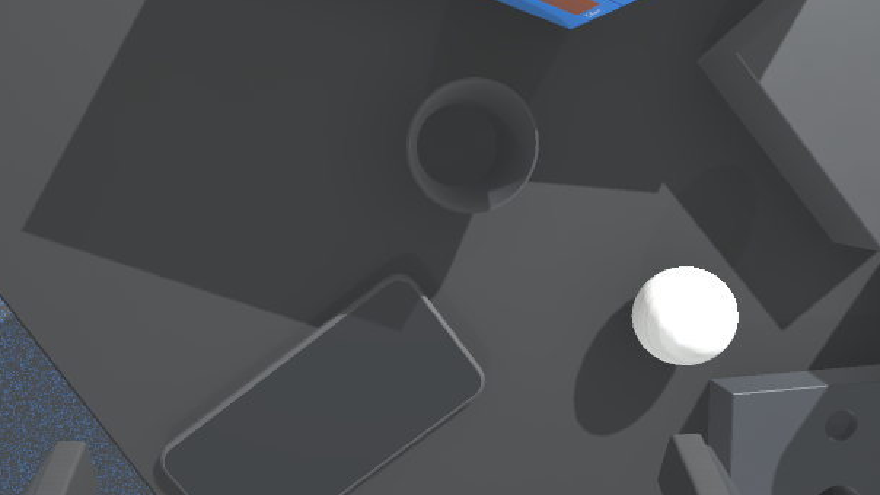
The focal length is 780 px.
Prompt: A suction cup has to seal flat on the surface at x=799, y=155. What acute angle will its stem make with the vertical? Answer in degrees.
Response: 90 degrees

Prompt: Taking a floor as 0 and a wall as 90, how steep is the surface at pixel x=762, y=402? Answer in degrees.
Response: 0 degrees

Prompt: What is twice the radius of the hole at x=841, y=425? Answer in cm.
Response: 1.5cm

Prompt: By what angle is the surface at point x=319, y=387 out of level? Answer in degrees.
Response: 0 degrees

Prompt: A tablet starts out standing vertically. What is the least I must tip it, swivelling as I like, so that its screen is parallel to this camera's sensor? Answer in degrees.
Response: 79 degrees

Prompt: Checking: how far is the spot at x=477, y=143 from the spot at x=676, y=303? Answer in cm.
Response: 10.7cm

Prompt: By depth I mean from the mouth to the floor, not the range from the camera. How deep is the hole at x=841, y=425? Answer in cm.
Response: 0.5cm

